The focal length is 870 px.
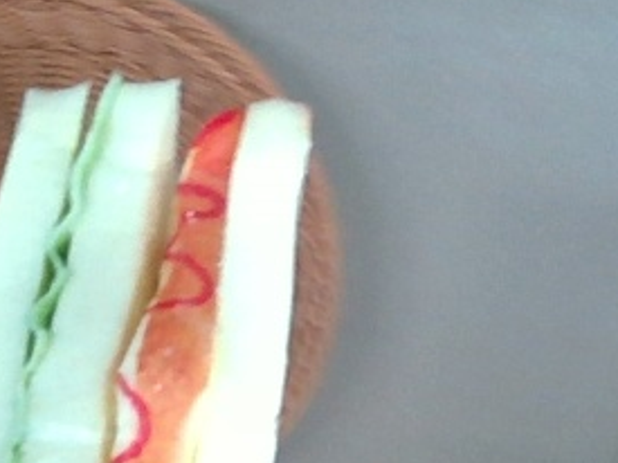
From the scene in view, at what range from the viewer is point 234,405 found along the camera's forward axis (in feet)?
0.418

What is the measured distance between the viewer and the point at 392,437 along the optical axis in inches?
20.10

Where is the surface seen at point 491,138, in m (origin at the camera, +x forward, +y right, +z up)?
(0.474, 0.093, 0.047)

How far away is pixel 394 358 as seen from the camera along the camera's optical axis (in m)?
0.499

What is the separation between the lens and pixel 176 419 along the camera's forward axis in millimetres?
125

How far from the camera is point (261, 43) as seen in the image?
455mm

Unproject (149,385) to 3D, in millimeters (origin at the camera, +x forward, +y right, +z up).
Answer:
(127, -24, -23)

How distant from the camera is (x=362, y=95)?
1.525ft

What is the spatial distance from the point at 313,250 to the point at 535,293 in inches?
5.66

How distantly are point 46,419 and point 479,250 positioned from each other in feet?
1.269

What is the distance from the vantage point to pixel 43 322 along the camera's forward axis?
0.434 feet

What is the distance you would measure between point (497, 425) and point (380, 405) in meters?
0.069

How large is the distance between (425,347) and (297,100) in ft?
0.510

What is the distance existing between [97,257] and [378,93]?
0.341m

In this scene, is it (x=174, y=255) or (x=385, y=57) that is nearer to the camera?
(x=174, y=255)

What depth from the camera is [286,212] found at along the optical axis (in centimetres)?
14.3

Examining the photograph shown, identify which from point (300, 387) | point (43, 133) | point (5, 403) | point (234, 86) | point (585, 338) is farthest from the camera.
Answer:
point (585, 338)

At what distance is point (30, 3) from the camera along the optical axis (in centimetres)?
39.9

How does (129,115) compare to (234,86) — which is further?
(234,86)

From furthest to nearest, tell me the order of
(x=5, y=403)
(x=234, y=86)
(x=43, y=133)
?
(x=234, y=86)
(x=43, y=133)
(x=5, y=403)

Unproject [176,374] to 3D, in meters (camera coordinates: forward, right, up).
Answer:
(0.128, -0.020, -0.021)

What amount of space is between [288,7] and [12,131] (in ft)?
0.504

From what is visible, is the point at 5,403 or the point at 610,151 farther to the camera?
the point at 610,151
